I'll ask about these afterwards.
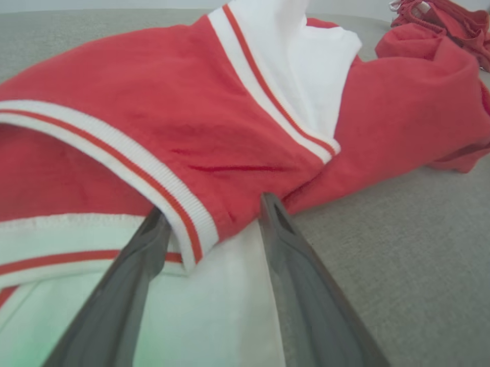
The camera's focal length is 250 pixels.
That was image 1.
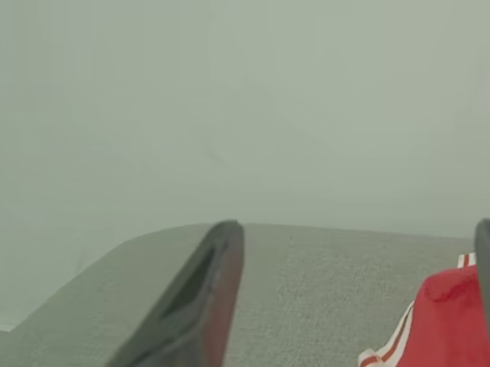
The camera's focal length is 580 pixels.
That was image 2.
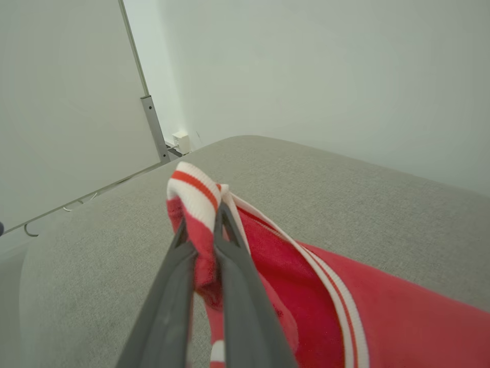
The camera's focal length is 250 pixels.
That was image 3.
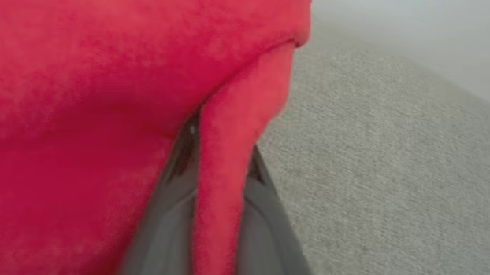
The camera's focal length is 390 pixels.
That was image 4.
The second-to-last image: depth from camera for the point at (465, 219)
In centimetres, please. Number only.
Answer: 24.1
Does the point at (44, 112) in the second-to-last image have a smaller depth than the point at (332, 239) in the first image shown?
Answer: no
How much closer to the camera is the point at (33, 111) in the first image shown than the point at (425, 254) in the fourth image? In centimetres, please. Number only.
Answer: 10.1
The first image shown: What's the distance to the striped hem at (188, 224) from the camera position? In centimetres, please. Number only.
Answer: 9.5
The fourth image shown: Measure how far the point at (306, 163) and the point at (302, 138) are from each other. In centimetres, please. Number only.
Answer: 1.3
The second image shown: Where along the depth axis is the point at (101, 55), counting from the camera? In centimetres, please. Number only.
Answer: 72.9
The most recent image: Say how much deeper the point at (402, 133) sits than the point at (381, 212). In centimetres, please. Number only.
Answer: 3.4
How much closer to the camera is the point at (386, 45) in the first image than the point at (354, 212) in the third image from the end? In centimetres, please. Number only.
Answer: 48.1
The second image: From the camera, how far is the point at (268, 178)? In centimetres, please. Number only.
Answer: 70.8
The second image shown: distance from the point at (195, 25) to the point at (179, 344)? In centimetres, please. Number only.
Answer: 63.6
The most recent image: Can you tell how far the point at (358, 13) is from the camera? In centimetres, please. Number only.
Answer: 38.5
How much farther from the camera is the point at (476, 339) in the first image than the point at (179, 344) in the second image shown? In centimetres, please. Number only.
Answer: 4.1
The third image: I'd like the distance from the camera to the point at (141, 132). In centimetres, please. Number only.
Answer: 99.4
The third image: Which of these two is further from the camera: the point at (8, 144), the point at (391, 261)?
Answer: point at (8, 144)
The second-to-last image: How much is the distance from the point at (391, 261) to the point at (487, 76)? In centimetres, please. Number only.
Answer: 35.9
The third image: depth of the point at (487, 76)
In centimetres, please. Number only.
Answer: 38.7
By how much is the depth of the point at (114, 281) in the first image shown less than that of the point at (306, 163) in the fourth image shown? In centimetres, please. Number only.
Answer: 11.3
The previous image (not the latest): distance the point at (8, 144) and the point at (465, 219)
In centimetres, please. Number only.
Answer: 110.6
